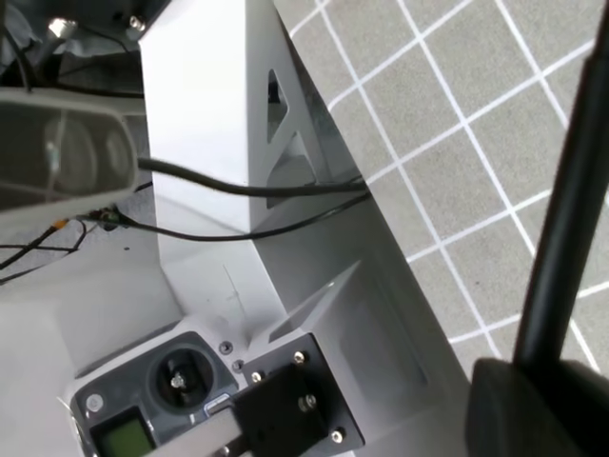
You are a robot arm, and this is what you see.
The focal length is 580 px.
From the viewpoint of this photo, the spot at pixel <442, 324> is 12 inches away.
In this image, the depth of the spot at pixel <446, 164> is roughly 12 inches.
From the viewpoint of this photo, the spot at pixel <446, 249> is 12 inches away.
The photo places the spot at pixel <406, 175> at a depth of 13 inches.
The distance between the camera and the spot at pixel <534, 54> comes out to 11 inches.
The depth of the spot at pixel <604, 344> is 10 inches.
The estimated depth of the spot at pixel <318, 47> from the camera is 14 inches.
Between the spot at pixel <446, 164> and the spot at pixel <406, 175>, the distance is 1 inch.
